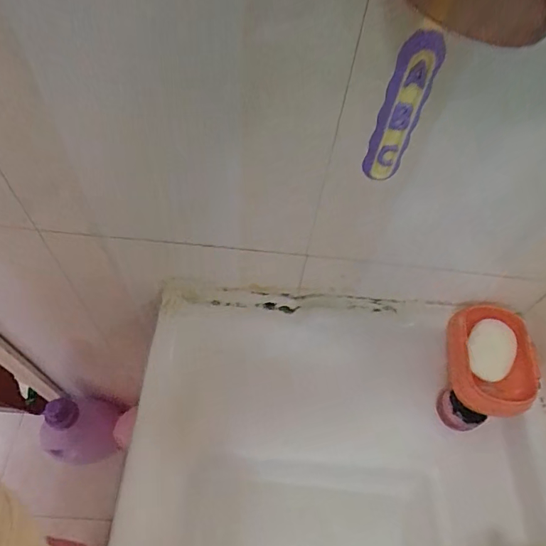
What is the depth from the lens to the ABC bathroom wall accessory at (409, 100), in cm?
21.7
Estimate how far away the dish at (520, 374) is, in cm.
51.2
